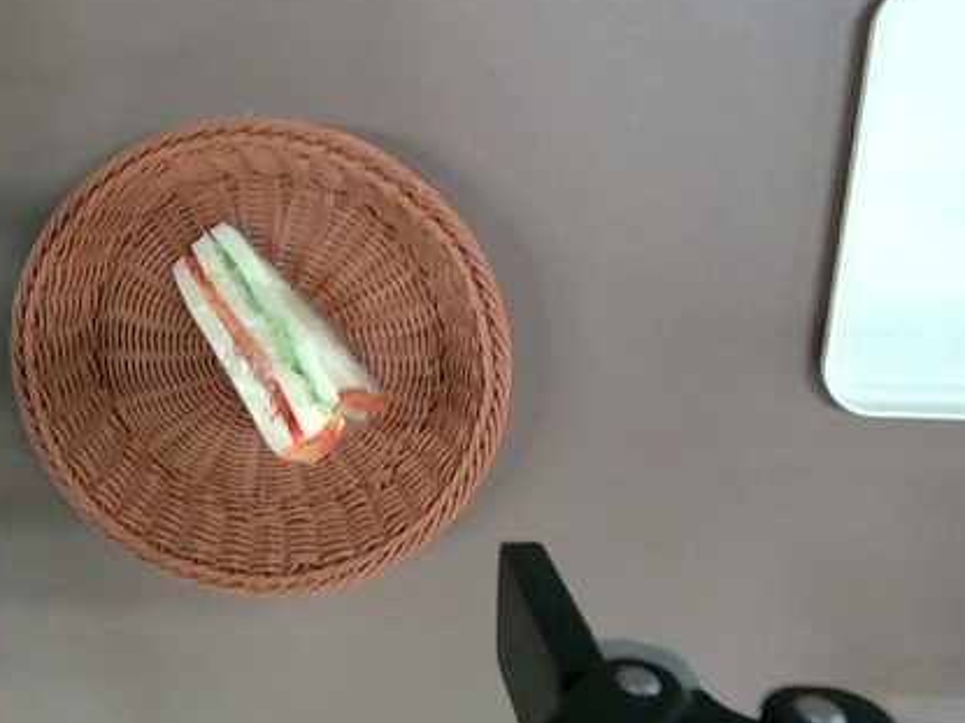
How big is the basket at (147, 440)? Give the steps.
True span ≈ 29.1 cm
Opposite edges: (12, 356), (510, 356)
Span in pixels = 510 - 12 = 498 px
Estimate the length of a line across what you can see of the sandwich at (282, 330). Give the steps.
True span ≈ 6.0 cm
Opposite edges: (226, 373), (313, 308)
Span in pixels = √((313 - 226)² + (373 - 308)²) = 109 px
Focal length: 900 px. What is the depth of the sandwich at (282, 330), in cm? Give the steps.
Depth = focal length × true span / span in pixels = 900 × 6.0 / 109 = 49.5 cm
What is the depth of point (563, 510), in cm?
59.6
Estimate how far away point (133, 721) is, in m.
0.655
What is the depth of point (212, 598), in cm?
62.7
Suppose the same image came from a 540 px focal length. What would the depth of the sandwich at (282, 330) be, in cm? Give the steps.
Depth = focal length × true span / span in pixels = 540 × 6.0 / 109 = 29.7 cm
